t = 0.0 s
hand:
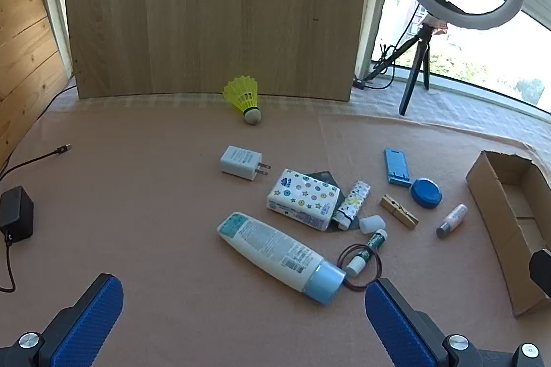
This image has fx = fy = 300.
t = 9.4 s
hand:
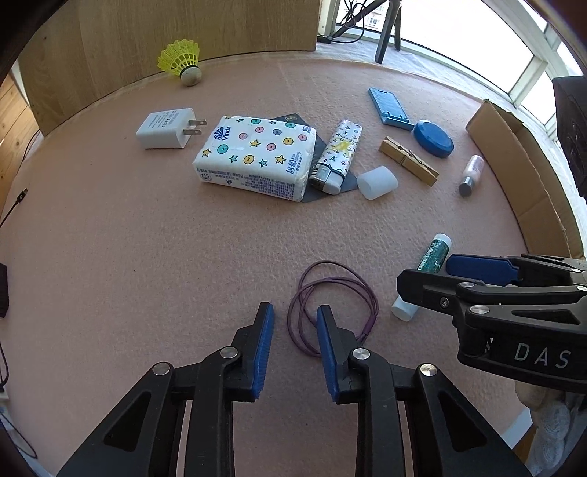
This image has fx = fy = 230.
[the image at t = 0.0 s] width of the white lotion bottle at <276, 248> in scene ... 2 inches.
